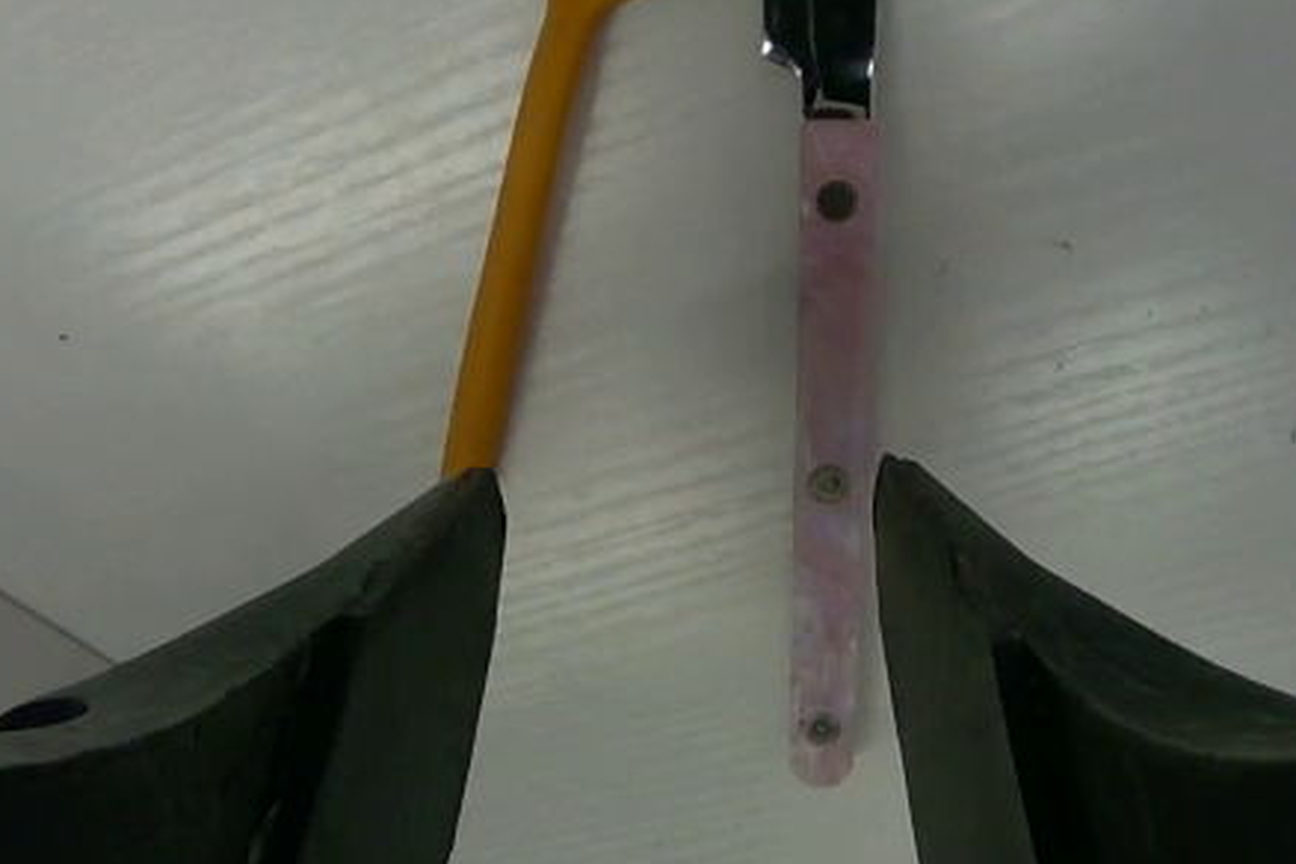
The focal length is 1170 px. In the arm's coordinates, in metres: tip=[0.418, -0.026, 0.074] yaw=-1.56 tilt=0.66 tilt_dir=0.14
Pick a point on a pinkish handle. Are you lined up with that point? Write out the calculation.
Pinkish handle: pixel (835, 460)
Going straight down, the gripper lands at: (726, 388)
Offset right in the picture ≈ 0.018 m
Offset up in the picture ≈ -0.010 m
Picture right, in the arm's axes = (cos(yaw), sin(yaw)) = (cos(-1.56), sin(-1.56)) = (0.011, -1.000)
Picture up, in the arm's axes = (-sin(yaw), cos(yaw)) = (1.000, 0.011)
Move = offset right × picture right + offset up × picture up = 0.018 × (0.011, -1.000) + (-0.010) × (1.000, 0.011) = (-0.010, -0.018) m
New position = tip + move = (0.418, -0.026) + (-0.010, -0.018) = (0.408, -0.044) m
Length of the move = √((-0.010)² + (-0.018)²) = 0.021 m
Lined up (within 0.02 m)? 0.021 ≥ 0.02, so no
